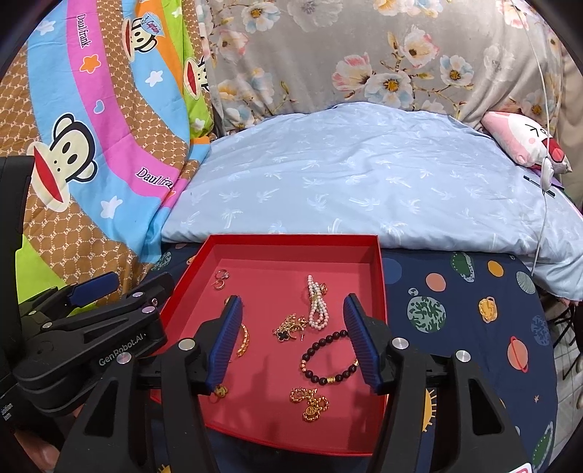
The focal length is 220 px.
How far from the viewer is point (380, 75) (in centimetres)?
70.7

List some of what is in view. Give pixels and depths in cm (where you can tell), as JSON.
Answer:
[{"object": "red tray", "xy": [379, 277], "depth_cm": 23.8}, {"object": "dark bead bracelet", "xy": [328, 358]}]

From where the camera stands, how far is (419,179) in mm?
405

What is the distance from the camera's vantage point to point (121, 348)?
0.241 feet

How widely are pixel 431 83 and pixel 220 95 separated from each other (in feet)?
3.160

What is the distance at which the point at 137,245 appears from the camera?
34.6cm

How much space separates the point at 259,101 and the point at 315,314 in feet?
3.387

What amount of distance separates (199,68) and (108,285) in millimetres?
944

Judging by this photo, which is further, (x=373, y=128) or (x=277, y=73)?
(x=277, y=73)

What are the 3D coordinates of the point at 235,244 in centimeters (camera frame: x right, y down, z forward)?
(-8.5, -0.1, 32.9)

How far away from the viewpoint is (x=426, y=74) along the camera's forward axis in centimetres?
62.4

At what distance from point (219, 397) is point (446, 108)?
4.009ft

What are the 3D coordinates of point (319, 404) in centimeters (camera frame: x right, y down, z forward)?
(2.5, 15.1, 17.4)

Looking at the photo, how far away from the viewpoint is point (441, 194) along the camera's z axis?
35.7cm

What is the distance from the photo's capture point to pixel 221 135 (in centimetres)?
94.3

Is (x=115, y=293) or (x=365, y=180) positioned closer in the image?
(x=115, y=293)

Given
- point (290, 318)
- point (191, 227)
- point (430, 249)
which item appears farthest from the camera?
point (191, 227)

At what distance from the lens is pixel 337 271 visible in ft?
0.987
